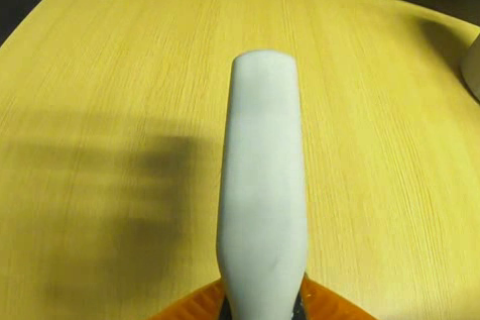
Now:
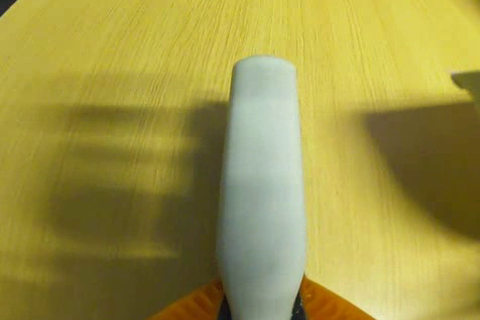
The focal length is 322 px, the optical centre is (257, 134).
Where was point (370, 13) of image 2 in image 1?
[312, 50]
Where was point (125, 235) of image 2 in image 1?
[126, 230]
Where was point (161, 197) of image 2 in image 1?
[151, 201]
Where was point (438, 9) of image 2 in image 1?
[374, 41]
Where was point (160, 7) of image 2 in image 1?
[138, 47]
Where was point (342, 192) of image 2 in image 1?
hidden
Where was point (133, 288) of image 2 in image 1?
[134, 267]
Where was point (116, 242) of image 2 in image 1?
[120, 235]
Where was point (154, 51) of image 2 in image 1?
[137, 88]
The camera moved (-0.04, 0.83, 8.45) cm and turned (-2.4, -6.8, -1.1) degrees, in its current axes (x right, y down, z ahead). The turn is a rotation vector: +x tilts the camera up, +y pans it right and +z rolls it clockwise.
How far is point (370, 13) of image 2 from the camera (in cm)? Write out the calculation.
Same point in image 1: (312, 50)
Lens distortion: too large to triangulate
Depth by eye ~ 33.9 cm
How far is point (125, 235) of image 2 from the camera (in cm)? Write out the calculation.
Same point in image 1: (126, 230)
Lens distortion: too large to triangulate
Depth by eye ~ 18.3 cm
